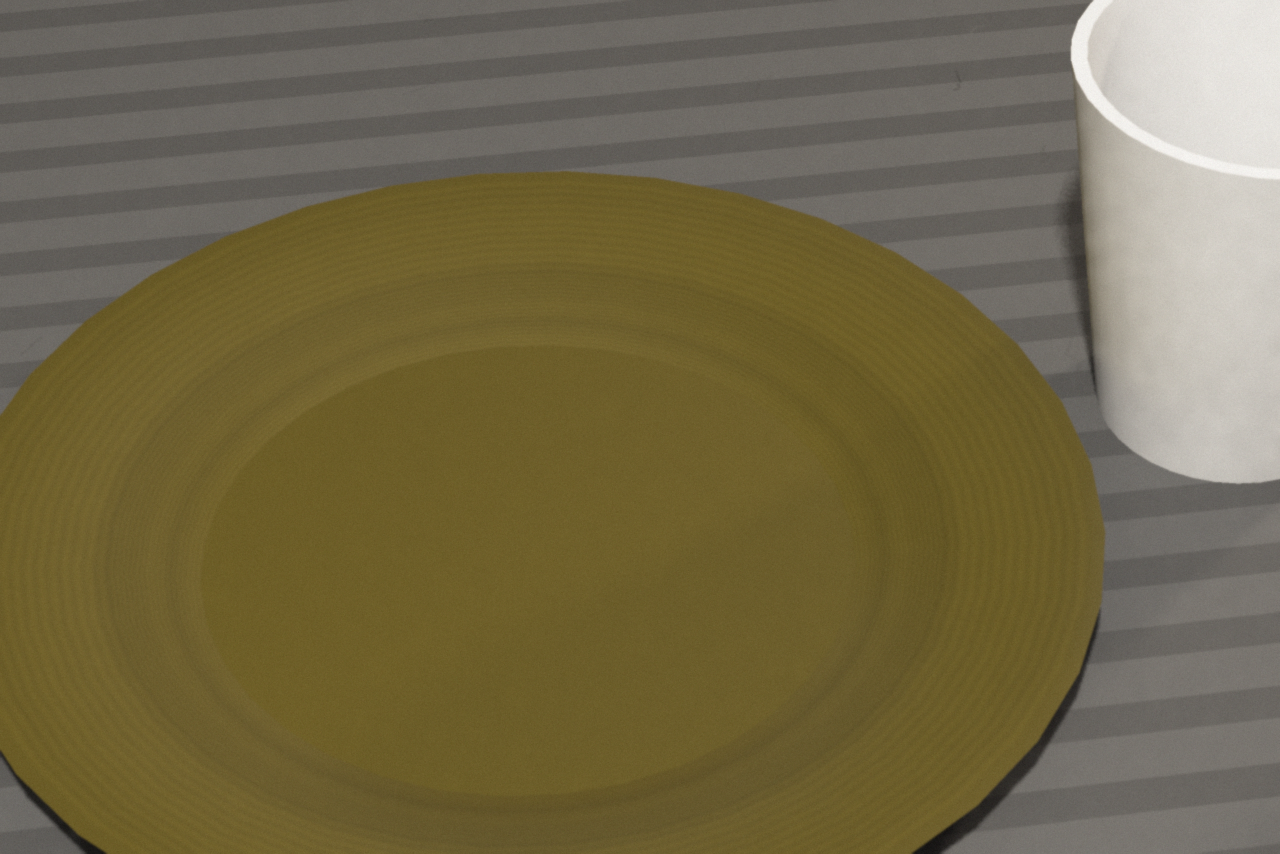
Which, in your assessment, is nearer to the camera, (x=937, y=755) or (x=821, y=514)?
(x=937, y=755)

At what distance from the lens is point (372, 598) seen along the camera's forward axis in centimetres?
62.7

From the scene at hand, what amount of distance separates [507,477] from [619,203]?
0.081 m

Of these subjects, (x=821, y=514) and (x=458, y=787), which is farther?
(x=821, y=514)

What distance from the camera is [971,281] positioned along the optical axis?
705 millimetres

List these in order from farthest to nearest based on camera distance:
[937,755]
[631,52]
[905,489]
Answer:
[631,52], [905,489], [937,755]

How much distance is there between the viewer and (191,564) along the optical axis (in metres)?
0.634

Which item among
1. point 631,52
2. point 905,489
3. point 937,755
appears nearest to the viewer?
point 937,755

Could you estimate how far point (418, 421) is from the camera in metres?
0.666

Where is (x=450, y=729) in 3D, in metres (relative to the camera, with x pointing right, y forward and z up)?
(-0.035, 0.601, -0.056)

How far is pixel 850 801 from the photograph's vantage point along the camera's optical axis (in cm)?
57.6

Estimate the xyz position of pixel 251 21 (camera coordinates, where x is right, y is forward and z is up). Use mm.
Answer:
(-93, 783, 97)

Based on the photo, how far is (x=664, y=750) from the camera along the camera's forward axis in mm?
596

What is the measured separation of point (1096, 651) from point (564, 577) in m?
0.103

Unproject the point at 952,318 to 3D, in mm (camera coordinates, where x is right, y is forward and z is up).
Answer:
(64, 674, 22)

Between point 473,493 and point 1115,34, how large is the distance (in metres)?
0.155

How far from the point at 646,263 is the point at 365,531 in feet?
0.307

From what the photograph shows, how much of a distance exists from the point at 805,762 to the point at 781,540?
2.55 inches

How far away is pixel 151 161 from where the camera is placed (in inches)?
29.19

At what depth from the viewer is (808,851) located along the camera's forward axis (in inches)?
22.28

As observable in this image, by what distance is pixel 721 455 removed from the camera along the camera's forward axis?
65.7 cm

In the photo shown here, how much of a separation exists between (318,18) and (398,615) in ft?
0.692
